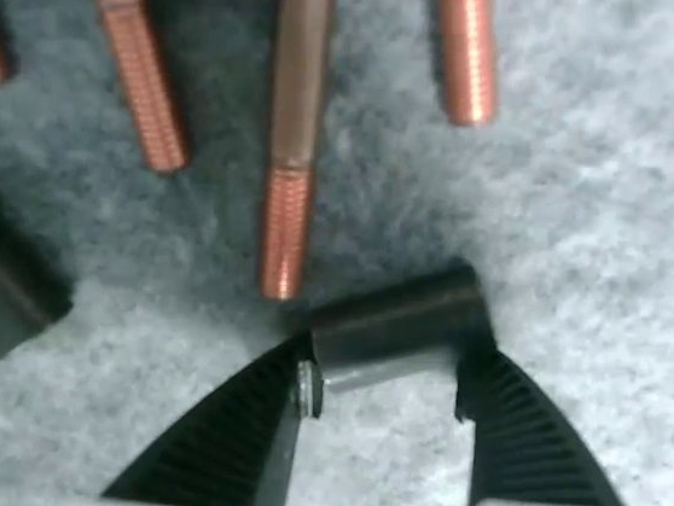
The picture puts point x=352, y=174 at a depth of 10.0 centimeters.
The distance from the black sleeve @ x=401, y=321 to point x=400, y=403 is 2.6 centimeters.
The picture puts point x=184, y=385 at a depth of 12.0 centimeters.
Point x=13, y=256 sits 10.6 centimeters from the camera.
